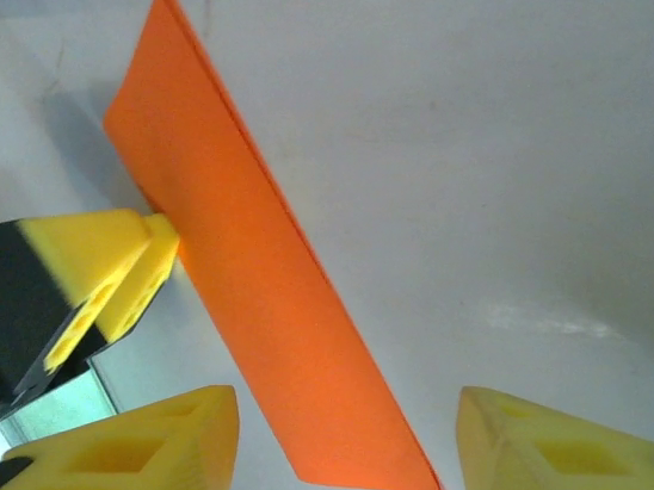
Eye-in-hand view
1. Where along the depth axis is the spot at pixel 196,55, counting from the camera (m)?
~0.155 m
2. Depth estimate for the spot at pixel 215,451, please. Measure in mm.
~82 mm
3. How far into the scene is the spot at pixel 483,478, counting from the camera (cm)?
~7.7 cm
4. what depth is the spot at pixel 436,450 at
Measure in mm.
~153 mm
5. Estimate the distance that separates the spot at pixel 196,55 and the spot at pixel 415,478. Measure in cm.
~16.5 cm
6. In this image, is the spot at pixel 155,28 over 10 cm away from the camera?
yep
